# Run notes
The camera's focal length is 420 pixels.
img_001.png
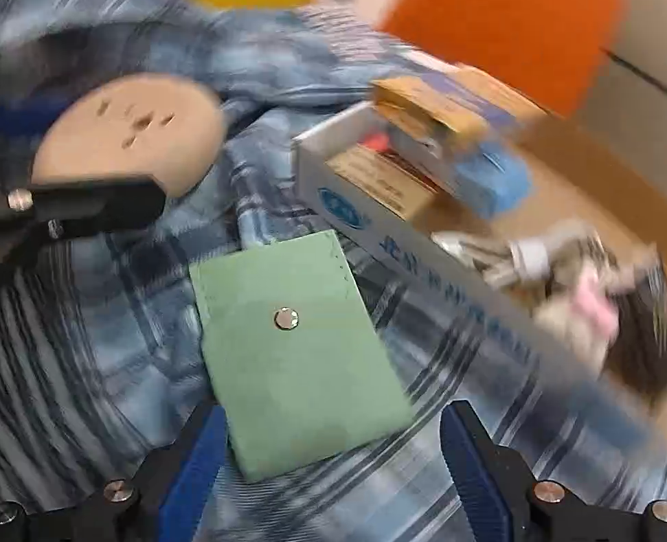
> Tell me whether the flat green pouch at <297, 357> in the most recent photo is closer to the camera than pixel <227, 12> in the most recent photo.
Yes.
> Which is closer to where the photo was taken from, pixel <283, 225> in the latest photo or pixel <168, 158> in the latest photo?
Pixel <168, 158> in the latest photo.
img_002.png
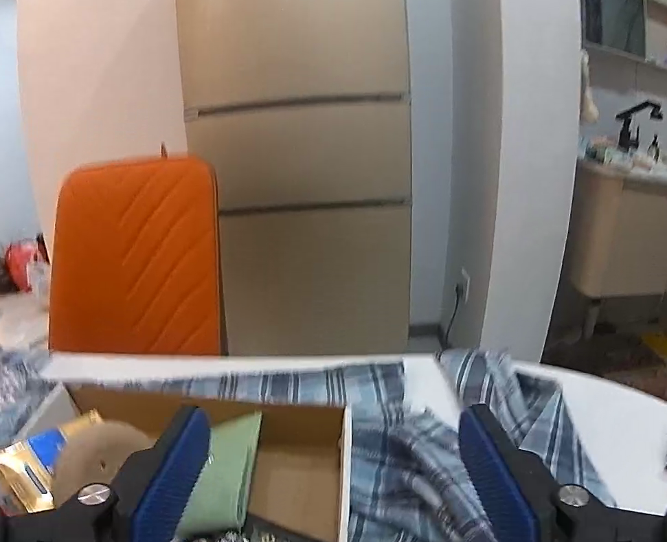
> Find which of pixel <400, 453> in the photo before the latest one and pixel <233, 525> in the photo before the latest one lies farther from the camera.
Pixel <400, 453> in the photo before the latest one.
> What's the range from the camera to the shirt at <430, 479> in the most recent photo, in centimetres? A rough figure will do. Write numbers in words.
Twenty-three centimetres.
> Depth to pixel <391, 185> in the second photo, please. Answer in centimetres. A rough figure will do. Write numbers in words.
Ninety-six centimetres.
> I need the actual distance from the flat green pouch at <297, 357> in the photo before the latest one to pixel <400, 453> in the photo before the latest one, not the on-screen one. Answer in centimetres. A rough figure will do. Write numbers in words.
Six centimetres.
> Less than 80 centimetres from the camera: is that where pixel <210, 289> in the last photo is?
Yes.
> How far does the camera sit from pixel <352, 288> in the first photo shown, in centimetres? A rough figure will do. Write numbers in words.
Eighteen centimetres.
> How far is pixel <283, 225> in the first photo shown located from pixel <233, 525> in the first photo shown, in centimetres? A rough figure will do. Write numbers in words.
Fifteen centimetres.
